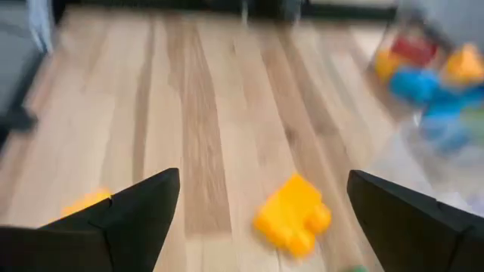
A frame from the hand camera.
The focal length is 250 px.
Q1. What's the grasp width for the orange-yellow brick at (293, 217)?
Options: 10 in | 5 in | 3 in | 1 in
A1. 3 in

